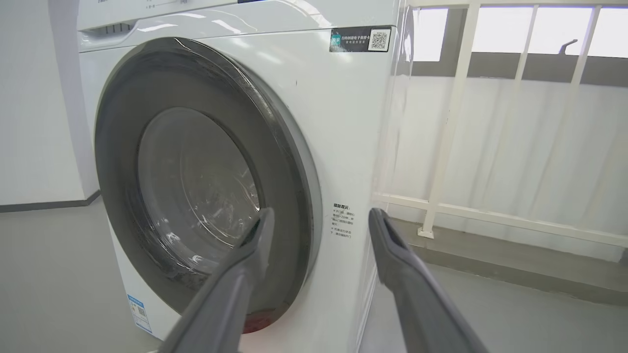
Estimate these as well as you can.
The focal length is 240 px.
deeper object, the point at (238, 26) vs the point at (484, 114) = point at (484, 114)
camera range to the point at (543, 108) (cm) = 87.0
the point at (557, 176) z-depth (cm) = 90.6
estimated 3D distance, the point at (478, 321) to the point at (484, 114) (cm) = 75.8
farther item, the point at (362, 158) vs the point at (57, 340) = point at (57, 340)
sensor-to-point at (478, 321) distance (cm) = 74.4
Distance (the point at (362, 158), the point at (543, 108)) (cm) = 102.8
